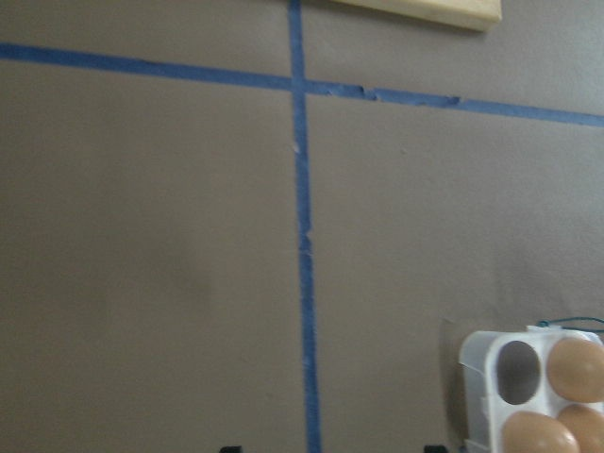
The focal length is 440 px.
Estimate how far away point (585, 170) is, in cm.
37.9
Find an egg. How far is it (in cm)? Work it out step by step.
Pixel: (576, 360)
Opposite edges: (575, 338), (575, 400)
Apparent span = 400 - 338 = 62 px
Physical span ≈ 4.2 cm
Depth = focal length × physical span / apparent span = 440 × 4.2 / 62 = 29.8 cm
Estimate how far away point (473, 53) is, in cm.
35.6
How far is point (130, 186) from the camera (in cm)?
27.1
